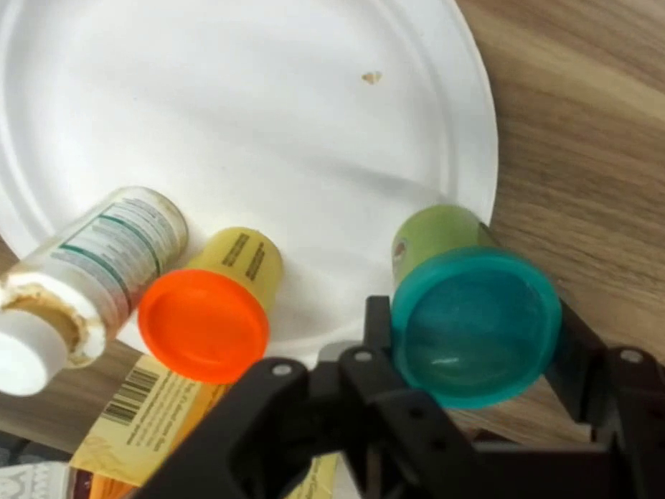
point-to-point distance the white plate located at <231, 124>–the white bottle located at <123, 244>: 6.4 cm
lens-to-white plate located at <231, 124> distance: 21.9 cm
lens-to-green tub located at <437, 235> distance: 17.0 cm
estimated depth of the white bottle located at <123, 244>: 20.7 cm
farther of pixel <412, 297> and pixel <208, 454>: pixel <412, 297>
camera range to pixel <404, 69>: 19.4 cm
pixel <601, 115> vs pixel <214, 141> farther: pixel <214, 141>
